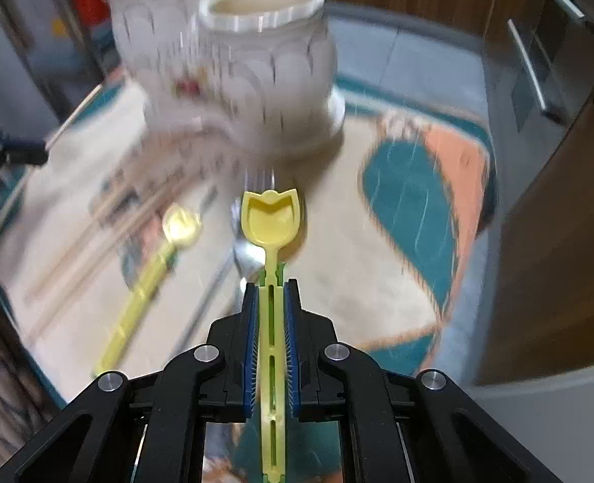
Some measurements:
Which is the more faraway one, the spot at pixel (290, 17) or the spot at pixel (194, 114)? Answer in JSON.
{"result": "spot at pixel (194, 114)"}
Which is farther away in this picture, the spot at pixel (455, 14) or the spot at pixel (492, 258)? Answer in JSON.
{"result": "spot at pixel (455, 14)"}
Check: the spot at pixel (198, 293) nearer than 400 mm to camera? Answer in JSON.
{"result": true}
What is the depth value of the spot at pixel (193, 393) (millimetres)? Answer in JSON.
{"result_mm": 65}
